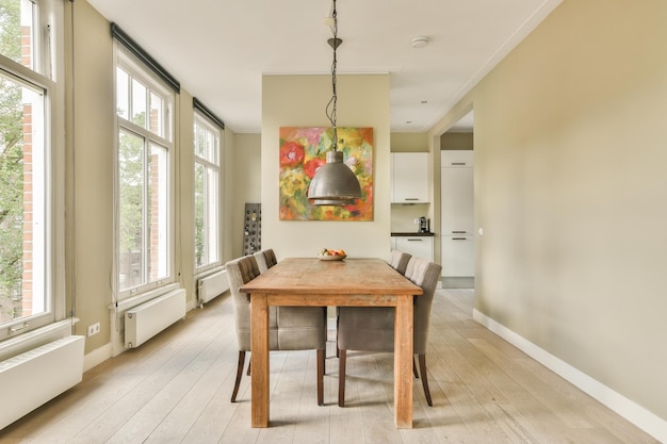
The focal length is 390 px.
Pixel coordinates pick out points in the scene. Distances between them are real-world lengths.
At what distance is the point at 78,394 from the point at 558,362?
3.47 meters

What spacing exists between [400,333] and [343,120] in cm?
284

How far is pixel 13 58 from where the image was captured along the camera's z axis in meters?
2.44

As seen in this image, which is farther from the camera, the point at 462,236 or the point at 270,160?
the point at 462,236

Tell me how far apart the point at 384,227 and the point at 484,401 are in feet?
7.31

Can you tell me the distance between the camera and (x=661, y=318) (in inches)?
82.3

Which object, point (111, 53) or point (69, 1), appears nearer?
point (69, 1)

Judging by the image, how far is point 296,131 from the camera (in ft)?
14.5

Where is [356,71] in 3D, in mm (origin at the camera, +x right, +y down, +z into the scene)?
(256, -1678, 4367)

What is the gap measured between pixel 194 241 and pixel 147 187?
1439 mm

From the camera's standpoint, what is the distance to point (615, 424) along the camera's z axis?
2.25 metres

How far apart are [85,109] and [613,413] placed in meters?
4.21

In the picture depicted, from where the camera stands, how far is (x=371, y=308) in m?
2.54

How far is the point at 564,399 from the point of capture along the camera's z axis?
8.41ft

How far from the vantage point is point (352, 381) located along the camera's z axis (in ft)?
9.48

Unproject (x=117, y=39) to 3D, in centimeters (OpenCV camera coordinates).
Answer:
(-188, -159, 341)

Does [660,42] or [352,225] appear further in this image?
[352,225]

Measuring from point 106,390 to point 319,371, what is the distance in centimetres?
152

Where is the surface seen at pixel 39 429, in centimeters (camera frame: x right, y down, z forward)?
(-164, 116, 218)

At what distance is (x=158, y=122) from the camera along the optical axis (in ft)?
14.6

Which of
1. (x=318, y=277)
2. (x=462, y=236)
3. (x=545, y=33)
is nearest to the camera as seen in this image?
(x=318, y=277)

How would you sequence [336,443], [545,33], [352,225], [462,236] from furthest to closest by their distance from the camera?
[462,236] → [352,225] → [545,33] → [336,443]

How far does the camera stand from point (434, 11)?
3.09 metres
